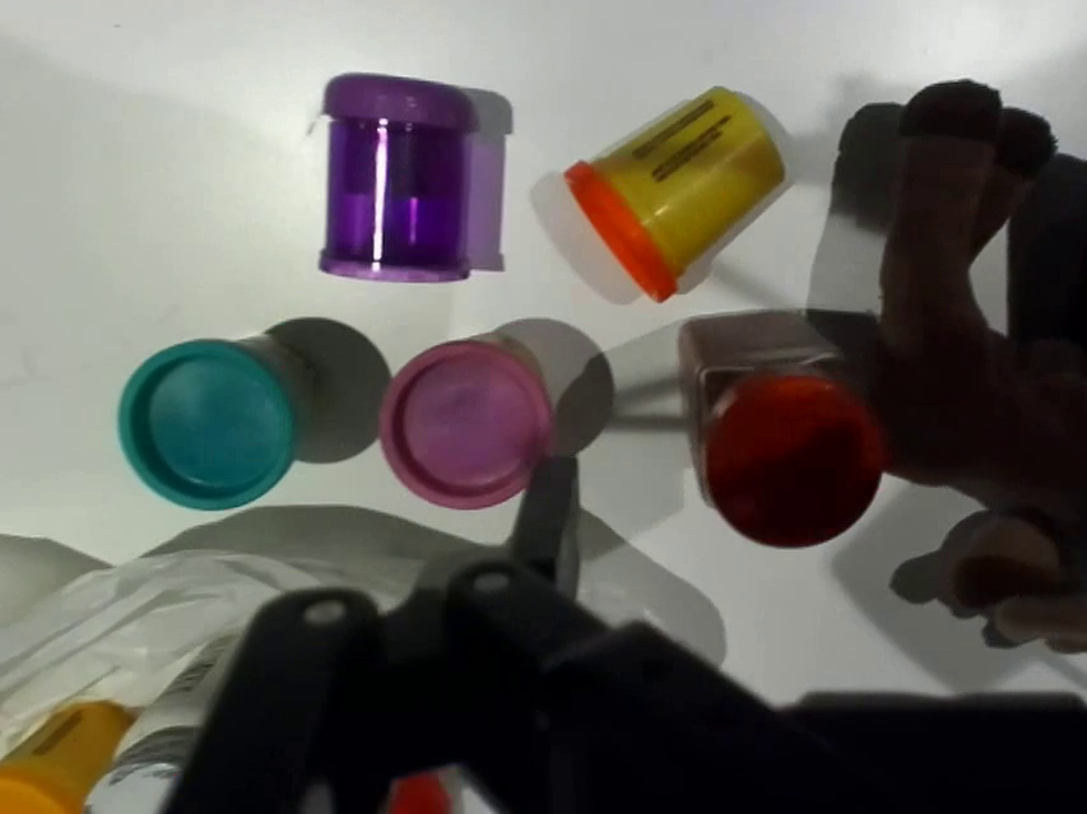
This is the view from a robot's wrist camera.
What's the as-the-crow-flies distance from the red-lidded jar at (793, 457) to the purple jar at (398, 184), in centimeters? 14.1 cm
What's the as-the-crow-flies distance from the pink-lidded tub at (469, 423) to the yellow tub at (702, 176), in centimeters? 10.1 cm
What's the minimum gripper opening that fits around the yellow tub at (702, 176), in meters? 0.039 m
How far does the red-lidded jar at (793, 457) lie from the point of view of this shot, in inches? 8.9 in
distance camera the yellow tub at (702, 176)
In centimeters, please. 27.6 cm
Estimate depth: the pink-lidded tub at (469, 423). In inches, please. 11.0 in
